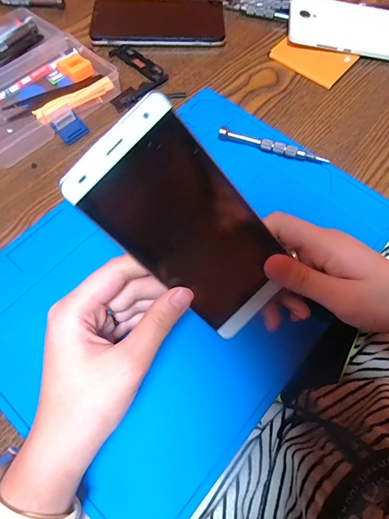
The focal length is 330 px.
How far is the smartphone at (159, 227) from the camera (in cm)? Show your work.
Opposite edges: (101, 136), (267, 302)
True size parallel to the image plane ≈ 13.7 cm
Size in pixels = √((267 - 101)² + (302 - 136)²) = 235 px
Distance from the camera = focal length × true size / size in pixels = 330 × 13.7 / 235 = 19.2 cm
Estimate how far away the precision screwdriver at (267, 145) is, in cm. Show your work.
Opposite edges: (218, 132), (329, 162)
True size parallel to the image plane ≈ 10.7 cm
Size in pixels = √((329 - 218)² + (162 - 132)²) = 115 px
Distance from the camera = focal length × true size / size in pixels = 330 × 10.7 / 115 = 30.7 cm
